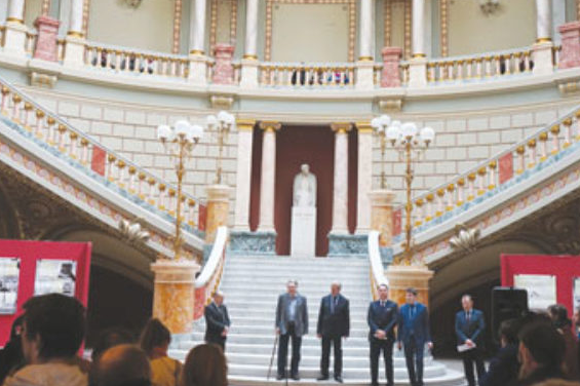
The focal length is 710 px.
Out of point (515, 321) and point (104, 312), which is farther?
point (104, 312)

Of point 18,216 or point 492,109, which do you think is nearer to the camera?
point 18,216

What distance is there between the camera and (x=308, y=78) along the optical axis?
653 inches

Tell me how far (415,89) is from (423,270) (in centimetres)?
679

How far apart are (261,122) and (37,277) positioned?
329 inches

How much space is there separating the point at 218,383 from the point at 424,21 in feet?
53.5

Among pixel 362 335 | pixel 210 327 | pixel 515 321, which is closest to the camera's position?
pixel 515 321

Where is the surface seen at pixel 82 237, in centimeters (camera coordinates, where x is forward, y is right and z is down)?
(1319, -381, 82)

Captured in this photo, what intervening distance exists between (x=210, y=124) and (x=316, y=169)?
494 centimetres

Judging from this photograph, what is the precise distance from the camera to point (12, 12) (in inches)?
609

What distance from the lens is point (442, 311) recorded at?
1458 centimetres

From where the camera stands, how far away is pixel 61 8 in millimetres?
17172

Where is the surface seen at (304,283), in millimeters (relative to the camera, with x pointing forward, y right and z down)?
(12054, 244, 1529)

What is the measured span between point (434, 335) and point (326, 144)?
5279 millimetres

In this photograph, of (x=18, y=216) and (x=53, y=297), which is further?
(x=18, y=216)

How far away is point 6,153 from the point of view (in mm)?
10915

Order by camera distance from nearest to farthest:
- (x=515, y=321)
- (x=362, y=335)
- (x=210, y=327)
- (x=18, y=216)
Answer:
(x=515, y=321)
(x=210, y=327)
(x=362, y=335)
(x=18, y=216)

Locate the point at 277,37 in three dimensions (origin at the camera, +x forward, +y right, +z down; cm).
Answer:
(1822, -32, -400)

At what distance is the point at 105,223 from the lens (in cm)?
1190

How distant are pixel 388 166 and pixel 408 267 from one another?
6.45 metres

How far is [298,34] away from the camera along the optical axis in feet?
59.8

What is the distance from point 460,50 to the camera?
57.1ft

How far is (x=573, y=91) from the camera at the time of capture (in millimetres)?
14207
